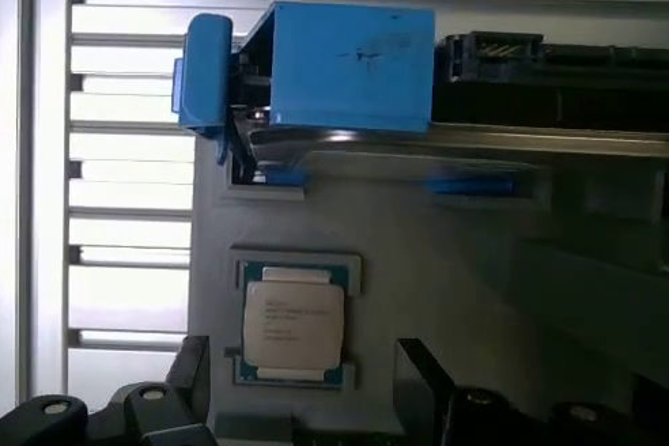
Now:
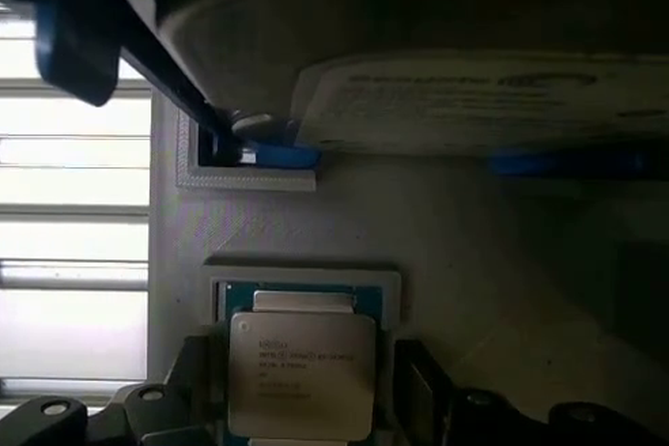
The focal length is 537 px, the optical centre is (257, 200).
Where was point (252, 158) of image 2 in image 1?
[263, 178]
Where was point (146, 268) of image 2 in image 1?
[188, 253]
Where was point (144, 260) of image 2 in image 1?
[187, 247]
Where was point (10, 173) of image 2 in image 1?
[95, 185]
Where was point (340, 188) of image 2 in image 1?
[322, 199]
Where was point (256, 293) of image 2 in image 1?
[264, 268]
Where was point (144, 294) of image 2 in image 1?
[187, 271]
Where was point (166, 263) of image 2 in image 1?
[203, 249]
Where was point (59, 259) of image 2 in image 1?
[127, 245]
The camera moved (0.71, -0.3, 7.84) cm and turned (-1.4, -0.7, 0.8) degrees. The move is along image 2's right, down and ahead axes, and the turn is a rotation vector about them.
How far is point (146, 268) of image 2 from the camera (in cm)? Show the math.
Match in image 1: (188, 253)
Lens distortion: small
Without the rotation = (188, 253) rotated by (1.4, 0.7, -0.8) degrees = (195, 241)
Shift in x = 195 - 146 = 49 px
Pixels from centre = 195 - 257 = -62 px
Depth = (focal length * move right - pixels from centre * move ahead) / shift = (537 * 0.71 - (-62) * 7.84) / 49 = (381.27 - (-486.08)) / 49 = 867.35 / 49 = 17.7 cm
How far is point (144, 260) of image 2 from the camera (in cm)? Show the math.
Match in image 1: (187, 247)
Lens distortion: small
Without the rotation = (187, 247) rotated by (1.4, 0.7, -0.8) degrees = (194, 235)
Shift in x = 194 - 144 = 50 px
Pixels from centre = 194 - 257 = -63 px
Depth = (focal length * move right - pixels from centre * move ahead) / shift = (537 * 0.71 - (-63) * 7.84) / 50 = (381.27 - (-493.92)) / 50 = 875.19 / 50 = 17.5 cm
